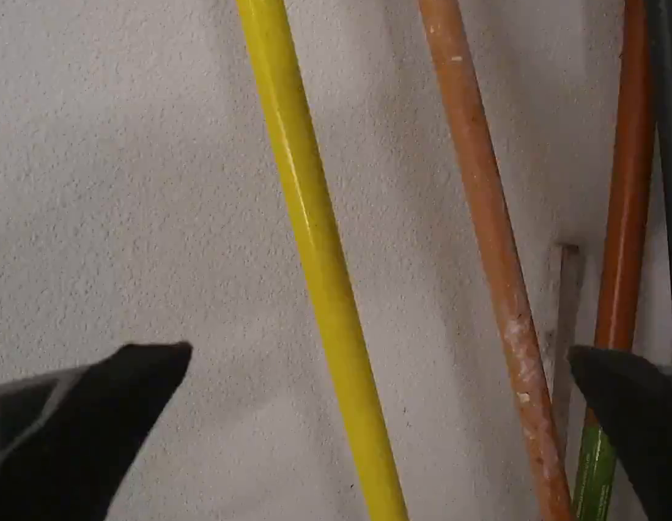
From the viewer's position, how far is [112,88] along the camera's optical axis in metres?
0.371

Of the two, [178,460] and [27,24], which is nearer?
[27,24]

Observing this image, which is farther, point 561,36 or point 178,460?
point 178,460

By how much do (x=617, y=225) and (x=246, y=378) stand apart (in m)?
0.316

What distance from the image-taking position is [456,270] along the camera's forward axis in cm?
49.5

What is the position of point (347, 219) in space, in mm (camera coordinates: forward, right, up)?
(450, 8, 29)

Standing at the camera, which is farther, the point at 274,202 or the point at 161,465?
the point at 161,465

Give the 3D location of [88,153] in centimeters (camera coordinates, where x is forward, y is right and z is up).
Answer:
(38.2, -16.1, 6.8)

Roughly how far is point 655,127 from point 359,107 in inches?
9.04

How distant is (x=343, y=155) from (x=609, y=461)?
1.087 ft

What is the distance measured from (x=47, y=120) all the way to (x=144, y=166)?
0.067 m

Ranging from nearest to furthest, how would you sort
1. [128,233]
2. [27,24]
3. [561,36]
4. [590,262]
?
1. [27,24]
2. [128,233]
3. [561,36]
4. [590,262]

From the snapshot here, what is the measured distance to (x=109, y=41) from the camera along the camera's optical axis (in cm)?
36.0

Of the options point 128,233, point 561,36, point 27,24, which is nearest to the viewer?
point 27,24

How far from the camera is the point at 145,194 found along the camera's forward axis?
0.402 metres

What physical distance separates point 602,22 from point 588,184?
13.9cm

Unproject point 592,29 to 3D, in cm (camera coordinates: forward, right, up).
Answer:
(44.9, 20.9, 18.6)

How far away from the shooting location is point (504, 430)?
0.578 m

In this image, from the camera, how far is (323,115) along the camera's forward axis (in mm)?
415

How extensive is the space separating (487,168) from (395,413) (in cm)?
26.7

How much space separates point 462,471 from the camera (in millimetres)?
582

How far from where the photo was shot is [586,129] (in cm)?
48.2

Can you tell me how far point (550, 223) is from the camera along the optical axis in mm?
505
